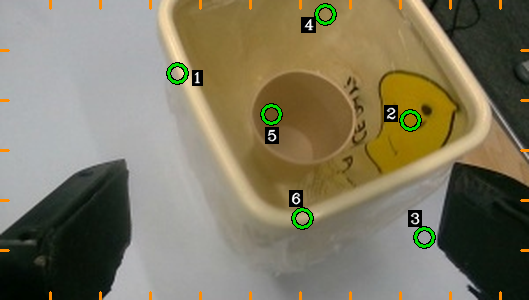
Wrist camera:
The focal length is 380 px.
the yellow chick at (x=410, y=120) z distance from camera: 27.3 cm.
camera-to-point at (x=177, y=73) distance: 20.3 cm.
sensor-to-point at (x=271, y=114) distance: 33.2 cm.
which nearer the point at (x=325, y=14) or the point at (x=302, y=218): The point at (x=302, y=218).
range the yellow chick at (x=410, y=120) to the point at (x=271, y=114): 11.3 cm.
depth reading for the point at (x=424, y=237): 35.1 cm.
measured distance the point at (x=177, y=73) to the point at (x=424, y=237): 26.9 cm.
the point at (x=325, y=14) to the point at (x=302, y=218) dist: 18.3 cm.
